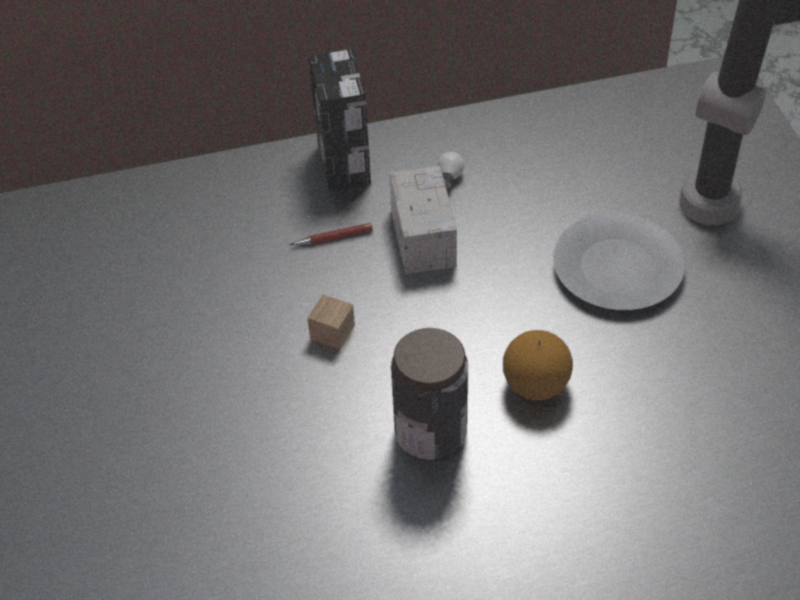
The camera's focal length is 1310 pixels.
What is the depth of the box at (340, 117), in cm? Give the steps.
Actual span ≈ 18.6 cm
Edge pixels: (334, 52), (348, 187)
Apparent span = √((348 − 334)² + (187 − 52)²) = 136 px
Distance from the camera = focal length × actual span ÷ apparent span = 1310 × 18.6 ÷ 136 = 179.2 cm
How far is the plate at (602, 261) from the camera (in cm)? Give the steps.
Actual span ≈ 16.8 cm
Edge pixels: (553, 261), (684, 261)
Apparent span = 684 − 553 = 131 px
Distance from the camera = focal length × actual span ÷ apparent span = 1310 × 16.8 ÷ 131 = 168.0 cm
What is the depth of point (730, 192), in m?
1.73
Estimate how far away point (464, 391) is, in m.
1.44
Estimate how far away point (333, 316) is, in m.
1.60
